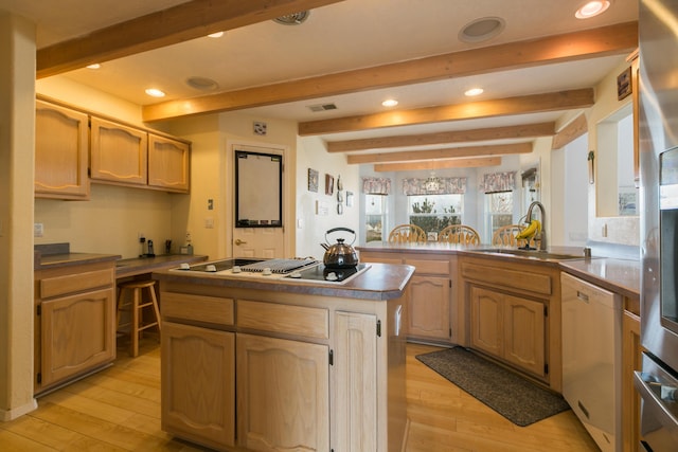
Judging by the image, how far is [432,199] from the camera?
742 centimetres

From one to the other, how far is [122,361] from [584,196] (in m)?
5.62

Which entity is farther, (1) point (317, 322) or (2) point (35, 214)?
(2) point (35, 214)

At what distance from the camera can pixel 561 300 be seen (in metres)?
1.95

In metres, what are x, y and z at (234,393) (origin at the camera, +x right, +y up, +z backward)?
(-0.48, -0.78, -1.44)

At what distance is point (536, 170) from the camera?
5.04 m

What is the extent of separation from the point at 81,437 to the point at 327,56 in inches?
114

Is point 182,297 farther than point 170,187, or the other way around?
point 170,187

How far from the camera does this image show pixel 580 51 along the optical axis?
2.08m

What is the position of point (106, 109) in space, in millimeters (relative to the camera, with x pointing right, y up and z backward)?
(-2313, 1159, -3096)

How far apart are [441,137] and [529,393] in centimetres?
352

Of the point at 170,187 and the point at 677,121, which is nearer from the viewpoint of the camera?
the point at 677,121

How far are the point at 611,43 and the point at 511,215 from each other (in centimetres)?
485

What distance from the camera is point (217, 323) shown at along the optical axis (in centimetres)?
147

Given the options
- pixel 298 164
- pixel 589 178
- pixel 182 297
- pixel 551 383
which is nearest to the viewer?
pixel 182 297

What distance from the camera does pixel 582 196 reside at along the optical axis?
423 cm

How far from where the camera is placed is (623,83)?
2393mm

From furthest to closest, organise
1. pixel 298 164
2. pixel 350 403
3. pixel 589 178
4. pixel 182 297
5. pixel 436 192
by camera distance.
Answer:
pixel 436 192 > pixel 298 164 > pixel 589 178 > pixel 182 297 > pixel 350 403

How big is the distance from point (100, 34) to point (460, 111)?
324cm

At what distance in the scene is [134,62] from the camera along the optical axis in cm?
253

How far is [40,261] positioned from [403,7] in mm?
2843

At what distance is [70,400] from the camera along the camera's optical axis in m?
2.05

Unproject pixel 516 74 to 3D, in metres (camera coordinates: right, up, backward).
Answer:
(1.58, 1.35, -2.77)
